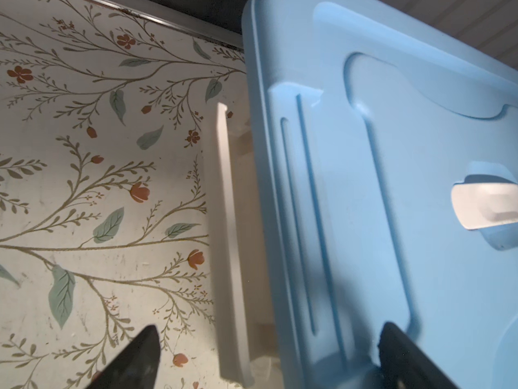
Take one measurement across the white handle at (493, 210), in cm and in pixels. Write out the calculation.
Actual size ≈ 2.6 cm
Opposite edges: (490, 182), (495, 226)
Apparent size = sqrt((495 - 490)^2 + (226 - 182)^2) = 44 px
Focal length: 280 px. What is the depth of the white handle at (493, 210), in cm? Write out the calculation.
Depth = focal length * actual size / apparent size = 280 * 2.6 / 44 = 16.5 cm
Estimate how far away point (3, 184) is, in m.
0.20
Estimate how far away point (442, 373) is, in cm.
7.0
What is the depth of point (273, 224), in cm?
10.1
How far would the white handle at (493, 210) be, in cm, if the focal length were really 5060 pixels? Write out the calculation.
Depth = focal length * actual size / apparent size = 5060 * 2.6 / 44 = 299.0 cm
